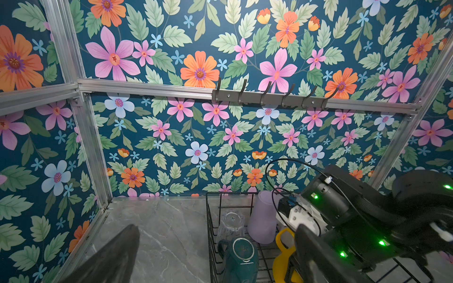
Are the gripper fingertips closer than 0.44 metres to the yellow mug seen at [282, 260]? yes
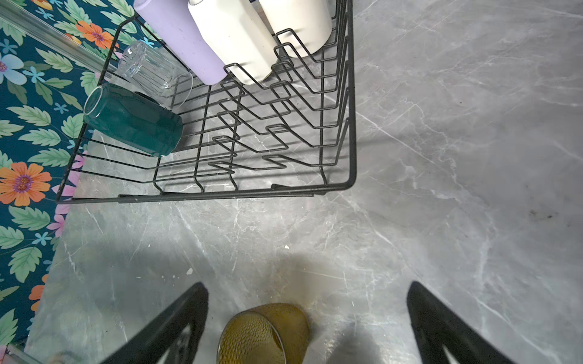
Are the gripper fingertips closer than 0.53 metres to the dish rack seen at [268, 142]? yes
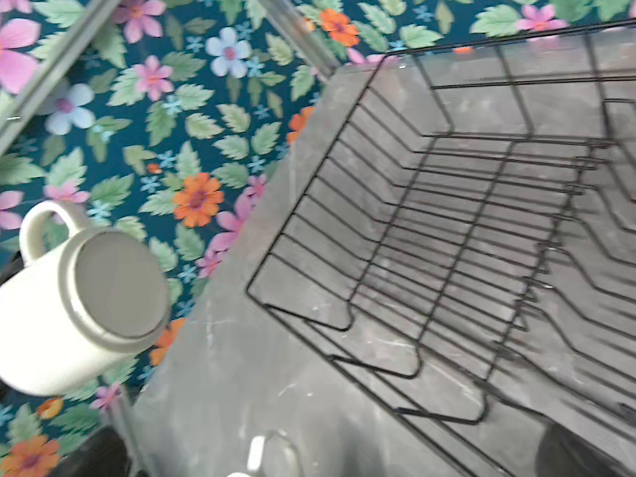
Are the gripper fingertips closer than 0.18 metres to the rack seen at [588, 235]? no
